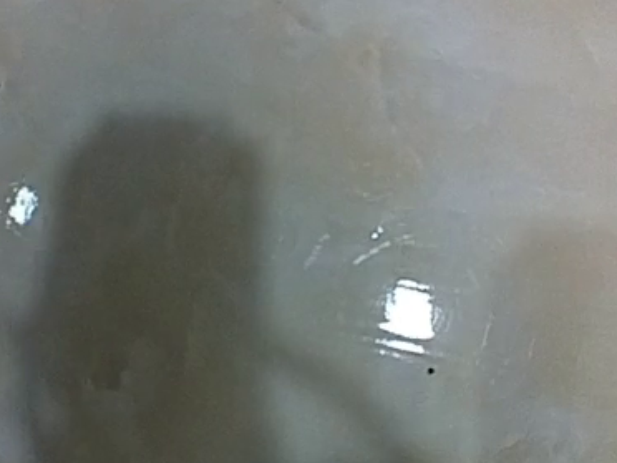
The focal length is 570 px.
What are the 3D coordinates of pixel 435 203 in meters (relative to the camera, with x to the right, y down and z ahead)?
(0.023, -0.005, 0.100)

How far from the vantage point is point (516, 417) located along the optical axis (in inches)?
3.84

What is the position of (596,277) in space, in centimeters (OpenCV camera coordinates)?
(5.6, 0.9, 10.0)

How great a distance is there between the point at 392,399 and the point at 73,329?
5.9 cm

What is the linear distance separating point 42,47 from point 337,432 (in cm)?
9.3

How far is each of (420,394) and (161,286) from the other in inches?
1.97

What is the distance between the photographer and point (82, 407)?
9.5cm

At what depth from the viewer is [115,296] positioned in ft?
0.32

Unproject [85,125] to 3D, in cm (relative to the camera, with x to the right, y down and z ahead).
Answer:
(-4.1, -2.0, 9.9)

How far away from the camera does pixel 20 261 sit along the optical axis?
9.7cm

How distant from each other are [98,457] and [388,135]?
80mm

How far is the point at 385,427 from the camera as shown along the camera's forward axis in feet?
0.32

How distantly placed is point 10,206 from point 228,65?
0.05 m

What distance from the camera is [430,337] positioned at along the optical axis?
3.87 inches

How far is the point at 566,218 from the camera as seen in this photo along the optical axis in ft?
0.33

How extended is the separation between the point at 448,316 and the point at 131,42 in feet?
0.26

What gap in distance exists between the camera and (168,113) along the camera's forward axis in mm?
100

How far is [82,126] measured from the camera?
99 millimetres
